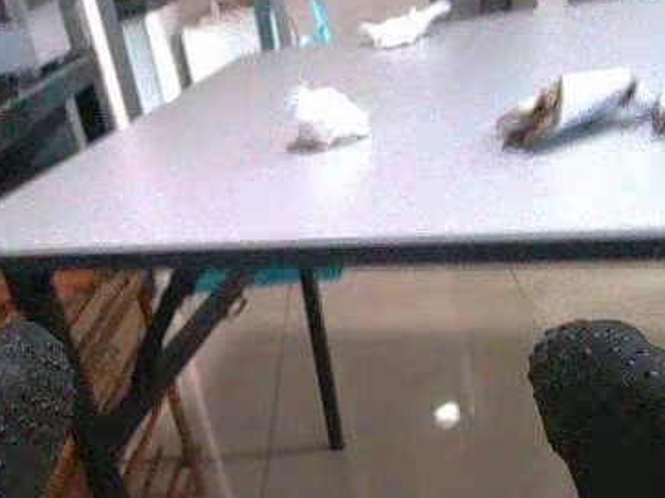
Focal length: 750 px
1. Distance of the white paper wrapper at column 327, row 119 from the lens?
It's about 0.606 m away.
2. Could you tell me the width of the white paper wrapper at column 327, row 119?
Something like 0.059 m.
